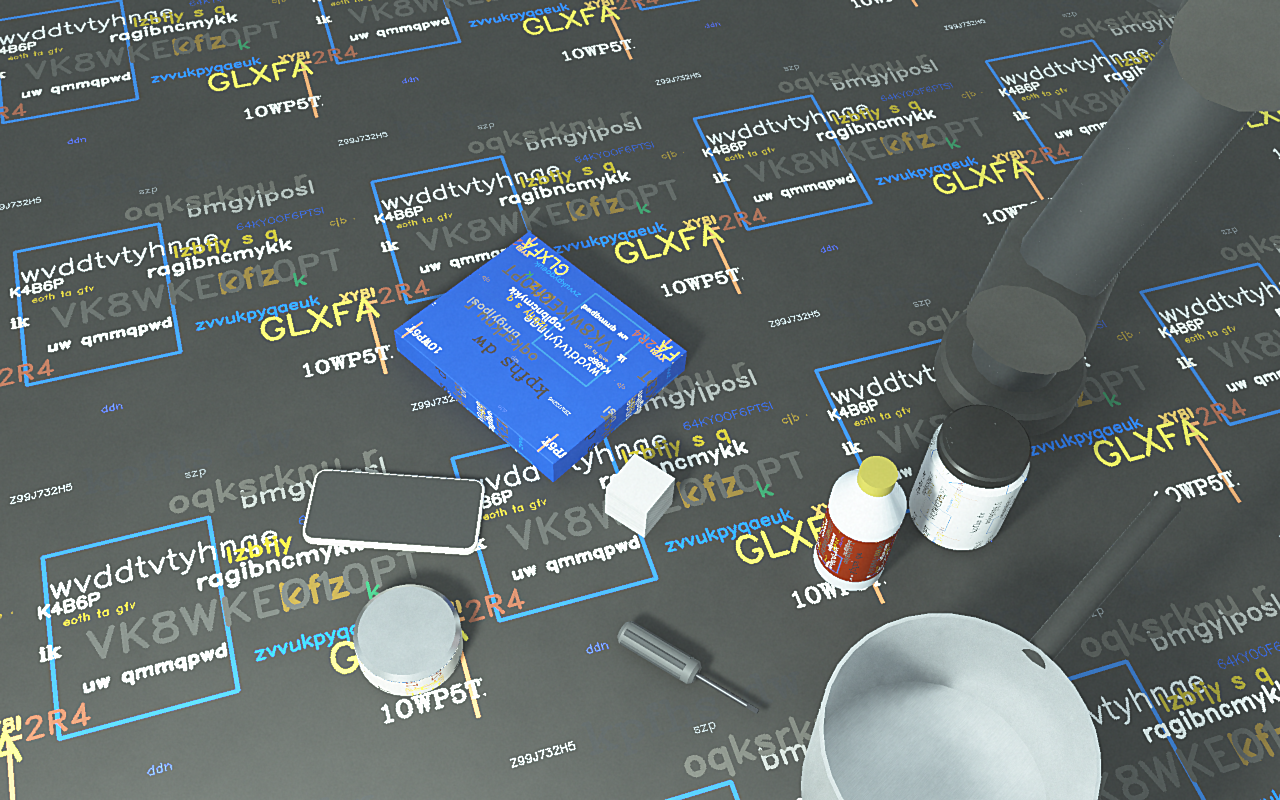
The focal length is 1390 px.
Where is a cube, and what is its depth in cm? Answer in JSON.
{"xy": [639, 495], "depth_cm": 117.8}
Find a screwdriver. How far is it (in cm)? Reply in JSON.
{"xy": [669, 658], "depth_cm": 111.6}
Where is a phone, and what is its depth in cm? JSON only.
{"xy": [394, 512], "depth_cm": 119.7}
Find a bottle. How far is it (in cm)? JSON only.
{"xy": [860, 525], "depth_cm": 110.1}
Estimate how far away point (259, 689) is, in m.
1.108
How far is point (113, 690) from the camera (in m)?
1.102
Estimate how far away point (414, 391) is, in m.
1.280
